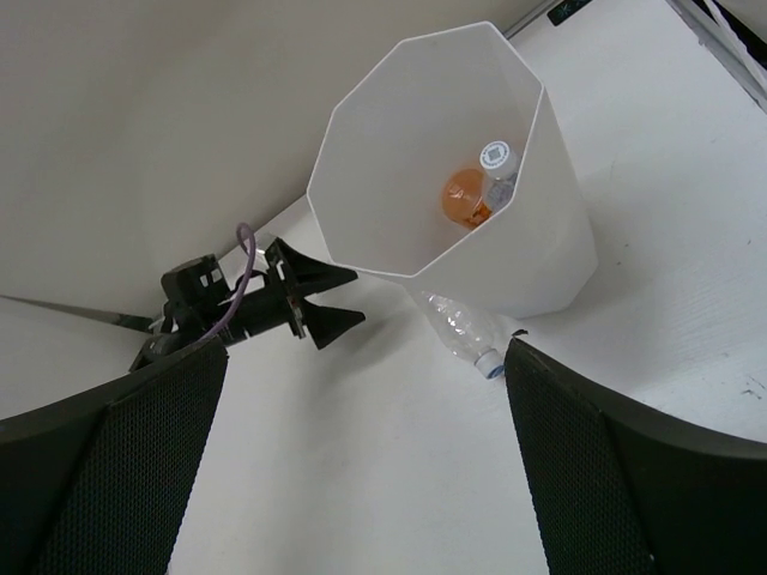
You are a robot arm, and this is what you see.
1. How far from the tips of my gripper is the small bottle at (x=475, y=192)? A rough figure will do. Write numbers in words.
Forty-one centimetres
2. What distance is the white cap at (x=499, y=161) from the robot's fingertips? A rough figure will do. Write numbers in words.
Thirty-three centimetres
